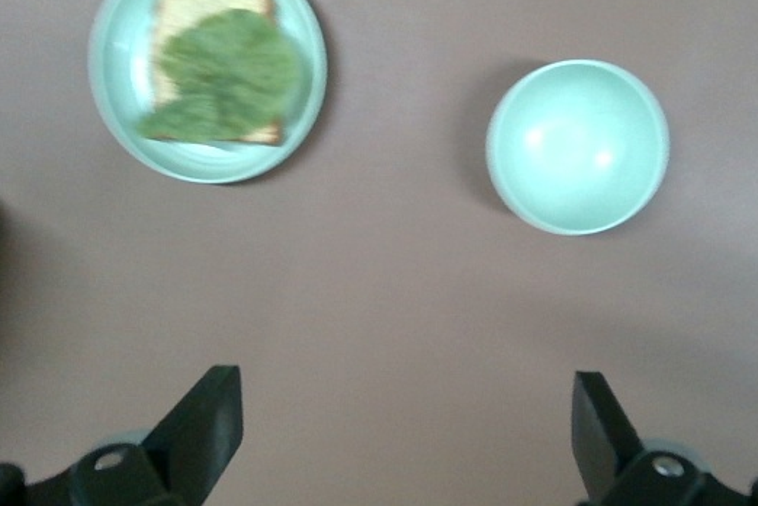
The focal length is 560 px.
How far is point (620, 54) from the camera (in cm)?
48.1
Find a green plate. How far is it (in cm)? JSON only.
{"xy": [112, 51], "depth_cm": 48.2}
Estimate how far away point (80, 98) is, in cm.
50.8
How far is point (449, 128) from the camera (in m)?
0.494
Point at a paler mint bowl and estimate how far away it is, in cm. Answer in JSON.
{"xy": [577, 144], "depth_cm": 48.2}
